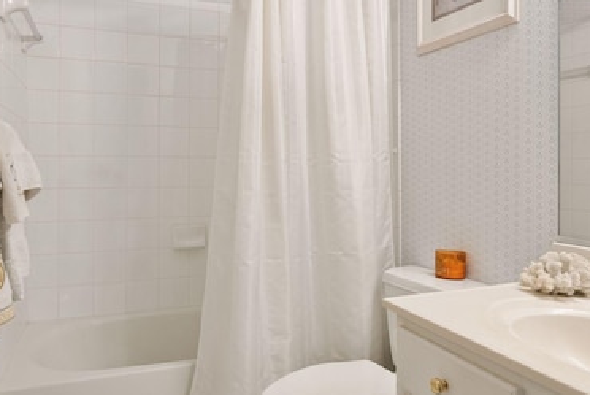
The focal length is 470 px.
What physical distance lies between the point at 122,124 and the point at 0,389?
48.6 inches

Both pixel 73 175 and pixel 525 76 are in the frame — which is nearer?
pixel 525 76

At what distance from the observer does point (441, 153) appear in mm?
1709

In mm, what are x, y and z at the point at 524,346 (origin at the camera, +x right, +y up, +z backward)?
(387, -251, -826)

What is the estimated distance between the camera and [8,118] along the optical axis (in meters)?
1.71

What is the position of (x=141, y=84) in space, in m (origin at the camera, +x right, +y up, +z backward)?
(-0.76, 0.56, -2.30)

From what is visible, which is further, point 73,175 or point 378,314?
point 73,175

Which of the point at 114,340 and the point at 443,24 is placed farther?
the point at 114,340

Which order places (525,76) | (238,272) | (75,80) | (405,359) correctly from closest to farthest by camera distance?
(405,359), (525,76), (238,272), (75,80)

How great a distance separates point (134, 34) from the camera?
2272mm

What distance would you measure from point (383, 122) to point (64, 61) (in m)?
1.50

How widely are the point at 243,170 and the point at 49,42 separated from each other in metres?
1.25

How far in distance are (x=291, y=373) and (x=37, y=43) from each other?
5.92 ft

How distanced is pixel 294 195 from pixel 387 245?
0.43m

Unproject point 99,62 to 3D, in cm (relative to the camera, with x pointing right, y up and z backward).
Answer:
(-95, 65, -222)

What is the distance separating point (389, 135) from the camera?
1.92 m

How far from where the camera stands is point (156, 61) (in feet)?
7.61

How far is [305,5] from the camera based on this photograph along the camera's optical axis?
1778 millimetres

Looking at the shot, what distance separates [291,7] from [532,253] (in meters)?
1.16

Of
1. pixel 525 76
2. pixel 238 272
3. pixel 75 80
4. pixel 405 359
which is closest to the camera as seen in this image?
pixel 405 359

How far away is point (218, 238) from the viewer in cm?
170

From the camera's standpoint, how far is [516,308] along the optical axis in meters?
1.06

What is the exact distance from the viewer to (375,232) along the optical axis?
1.84m
